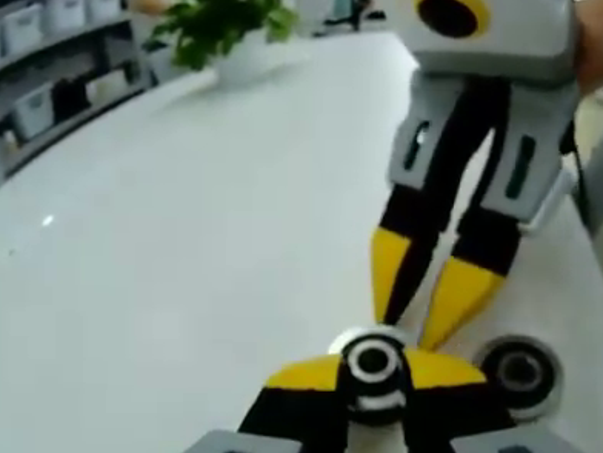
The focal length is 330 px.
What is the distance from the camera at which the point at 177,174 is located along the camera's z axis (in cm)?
36.5

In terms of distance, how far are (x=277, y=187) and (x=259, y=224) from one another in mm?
54

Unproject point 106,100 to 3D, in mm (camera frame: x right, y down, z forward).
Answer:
(-1475, -856, 1972)

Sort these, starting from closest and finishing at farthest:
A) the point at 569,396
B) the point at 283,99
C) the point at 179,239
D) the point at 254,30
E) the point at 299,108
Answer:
the point at 569,396 → the point at 179,239 → the point at 299,108 → the point at 283,99 → the point at 254,30

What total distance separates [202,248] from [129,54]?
2.953 m

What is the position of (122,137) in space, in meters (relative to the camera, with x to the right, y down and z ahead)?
(-0.385, -0.173, 0.598)

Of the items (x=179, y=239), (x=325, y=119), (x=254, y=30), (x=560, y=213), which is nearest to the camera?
(x=560, y=213)

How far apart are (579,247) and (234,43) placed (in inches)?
29.14

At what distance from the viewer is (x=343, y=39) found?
1.404 meters

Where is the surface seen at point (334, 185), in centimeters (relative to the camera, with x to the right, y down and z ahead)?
(2.8, -3.5, 27.7)

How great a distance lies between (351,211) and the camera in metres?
0.241

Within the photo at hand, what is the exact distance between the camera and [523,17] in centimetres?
7.2

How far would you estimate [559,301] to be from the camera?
0.135m

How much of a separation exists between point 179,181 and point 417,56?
294 millimetres

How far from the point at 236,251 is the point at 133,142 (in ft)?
1.460

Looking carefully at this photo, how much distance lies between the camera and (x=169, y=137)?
1.635 feet

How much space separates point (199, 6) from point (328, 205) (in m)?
0.620

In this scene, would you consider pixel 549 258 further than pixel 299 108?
No

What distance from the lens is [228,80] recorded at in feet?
2.434

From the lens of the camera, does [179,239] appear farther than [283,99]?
No

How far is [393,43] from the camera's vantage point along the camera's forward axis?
1053 mm

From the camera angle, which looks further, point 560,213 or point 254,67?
point 254,67

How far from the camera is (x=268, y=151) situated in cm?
36.5
